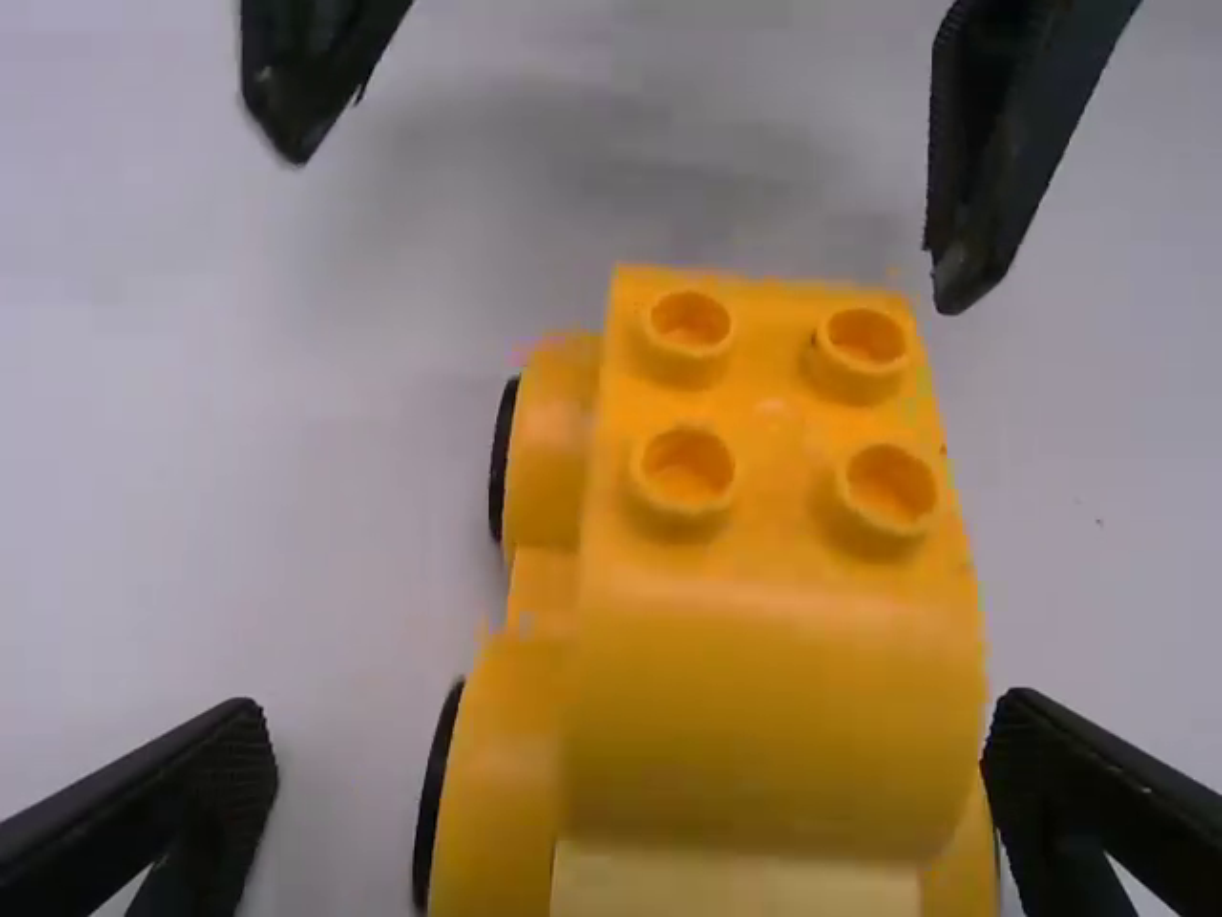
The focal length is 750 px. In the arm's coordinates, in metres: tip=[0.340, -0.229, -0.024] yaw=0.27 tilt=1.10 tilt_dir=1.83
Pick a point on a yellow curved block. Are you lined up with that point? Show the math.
Yellow curved block: at (745, 602)
Spot straight below the gripper: (631, 736)
Gap right in the picture ≈ 0.009 m
Gap up in the picture ≈ 0.000 m
Picture right, in the arm's axes = (cos(yaw), sin(yaw)) = (cos(0.27), sin(0.27)) = (0.964, 0.267)
Picture up, in the arm's axes = (-sin(yaw), cos(yaw)) = (-0.267, 0.964)
Move = gap right * picture right + gap up * picture up = 0.009 * (0.964, 0.267) + 0.000 * (-0.267, 0.964) = (0.009, 0.002) m
Goal = tip + move = (0.340, -0.229) + (0.009, 0.002) = (0.349, -0.227) m
Distance to move = sqrt(0.009^2 + 0.002^2) = 0.009 m
Lined up (within 0.02 m)? 0.009 < 0.02, so yes
